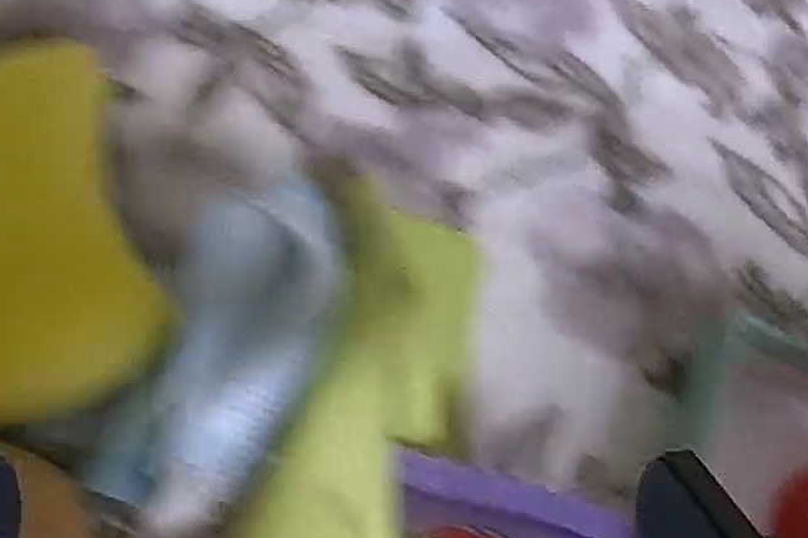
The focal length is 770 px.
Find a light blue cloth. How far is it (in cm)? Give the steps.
Position in the image: (184, 441)
Opposite edges: (147, 532), (307, 181)
Span in the image = √((307 − 147)² + (532 − 181)²) = 386 px
True span ≈ 8.9 cm
Distance from the camera = focal length × true span ÷ span in the image = 770 × 8.9 ÷ 386 = 17.8 cm
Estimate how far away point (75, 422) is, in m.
0.195
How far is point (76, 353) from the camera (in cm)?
17.2
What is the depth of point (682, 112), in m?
0.263
